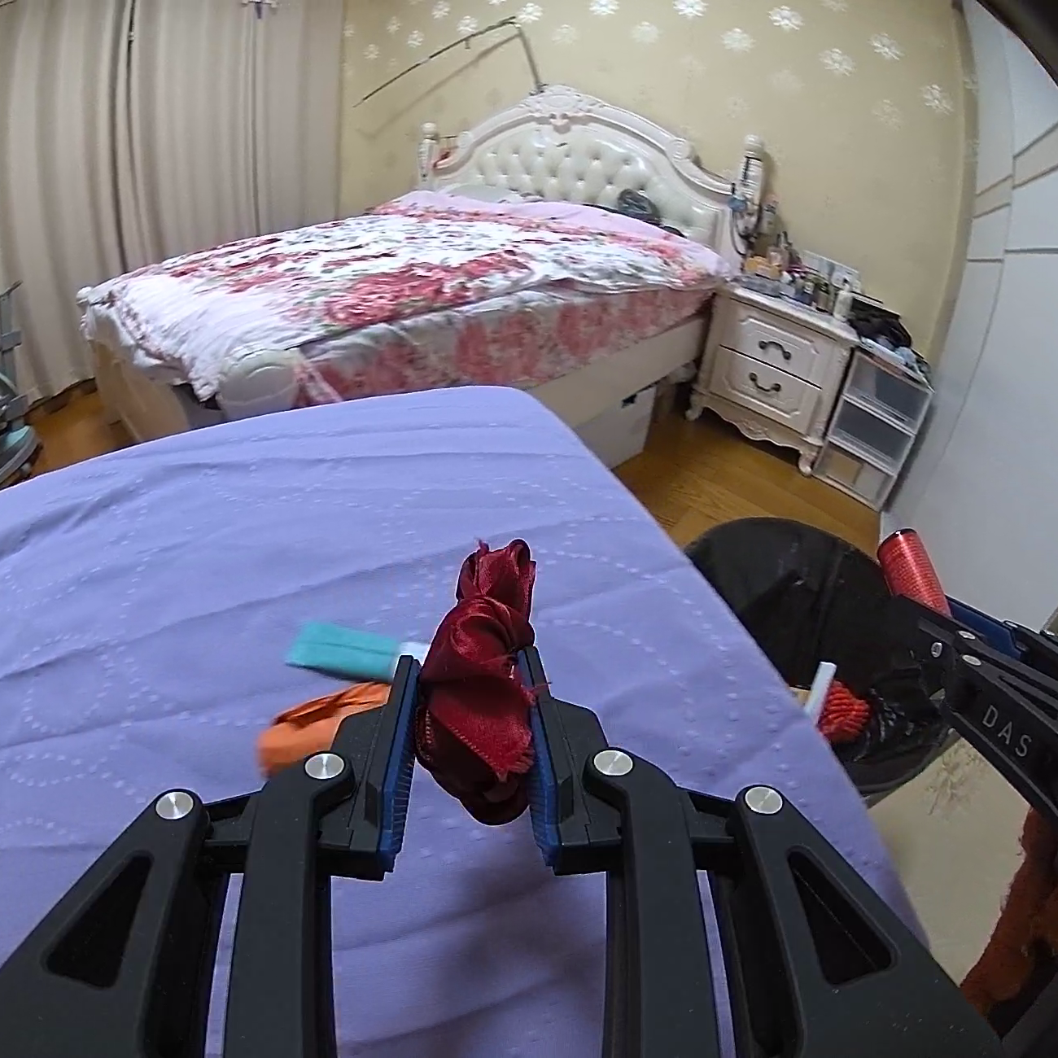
Now determine: the red satin ribbon or the purple bedspread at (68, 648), which is farther from the camera?
=> the purple bedspread
To pick up the red satin ribbon, how wide is it across?
=> 2.2 cm
Find the distance between the red satin ribbon at (470, 729) and the purple bedspread at (68, 648).
=> 23.2 cm
